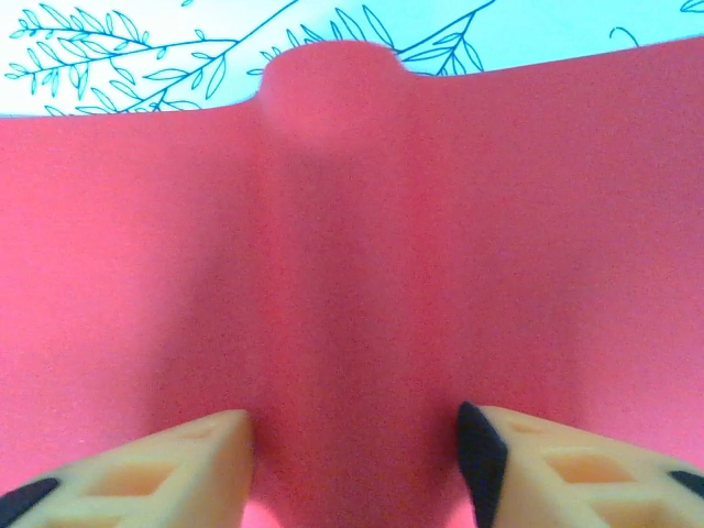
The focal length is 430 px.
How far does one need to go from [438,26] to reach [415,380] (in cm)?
7.3

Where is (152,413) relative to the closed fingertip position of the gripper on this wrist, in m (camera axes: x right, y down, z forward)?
(-0.046, -0.003, 0.000)

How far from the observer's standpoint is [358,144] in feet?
0.276

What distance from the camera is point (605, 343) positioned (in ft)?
0.306

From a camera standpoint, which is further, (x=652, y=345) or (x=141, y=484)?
(x=652, y=345)

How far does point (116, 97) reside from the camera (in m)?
0.088

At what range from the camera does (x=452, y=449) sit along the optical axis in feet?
0.309

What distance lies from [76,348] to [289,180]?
2.34 inches

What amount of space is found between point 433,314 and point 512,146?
39mm

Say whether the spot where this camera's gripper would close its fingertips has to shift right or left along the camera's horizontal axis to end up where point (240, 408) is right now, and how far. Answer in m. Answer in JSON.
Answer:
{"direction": "left", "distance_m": 0.026}

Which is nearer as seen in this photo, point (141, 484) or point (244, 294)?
point (141, 484)

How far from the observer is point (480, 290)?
91 millimetres

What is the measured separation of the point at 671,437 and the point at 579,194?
0.059 metres

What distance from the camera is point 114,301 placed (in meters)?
0.091

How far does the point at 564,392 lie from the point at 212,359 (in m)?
0.077

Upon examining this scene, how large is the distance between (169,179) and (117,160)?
0.012 metres

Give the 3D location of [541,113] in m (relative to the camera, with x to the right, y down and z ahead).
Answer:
(0.039, -0.031, 0.089)

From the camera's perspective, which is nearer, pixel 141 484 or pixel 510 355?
pixel 141 484

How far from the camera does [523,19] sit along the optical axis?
0.088m

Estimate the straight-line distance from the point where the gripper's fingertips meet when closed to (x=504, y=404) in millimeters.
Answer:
32

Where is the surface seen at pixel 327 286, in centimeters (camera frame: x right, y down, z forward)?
(-0.6, 0.5, 8.6)

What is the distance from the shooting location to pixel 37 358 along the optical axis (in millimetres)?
93

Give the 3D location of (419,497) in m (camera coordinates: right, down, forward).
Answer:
(0.014, 0.050, 0.090)

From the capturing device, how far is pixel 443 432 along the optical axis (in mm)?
93
